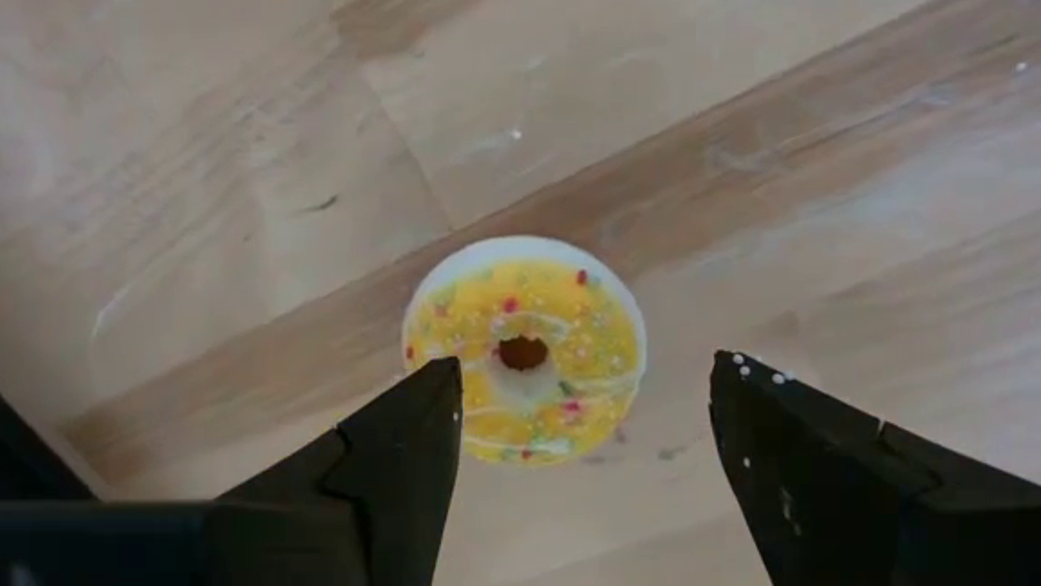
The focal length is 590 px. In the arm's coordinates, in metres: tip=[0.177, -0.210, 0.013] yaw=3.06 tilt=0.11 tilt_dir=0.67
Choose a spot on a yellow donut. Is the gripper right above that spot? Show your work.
Yellow donut: at (523, 351)
Spot straight below the gripper: (581, 350)
Error right in the picture ≈ -0.012 m
Error up in the picture ≈ -0.002 m
Picture right, in the arm's axes = (cos(yaw), sin(yaw)) = (cos(3.06), sin(3.06)) = (-0.997, 0.082)
Picture up, in the arm's axes = (-sin(yaw), cos(yaw)) = (-0.082, -0.997)
Move = error right · picture right + error up · picture up = -0.012 · (-0.997, 0.082) + (-0.002) · (-0.082, -0.997) = (0.012, 0.001) m
Goal = tip + move = (0.177, -0.210) + (0.012, 0.001) = (0.189, -0.209) m
Distance to move = √(0.012² + 0.001²) = 0.012 m
Lined up (within 0.02 m)? 0.012 < 0.02, so yes
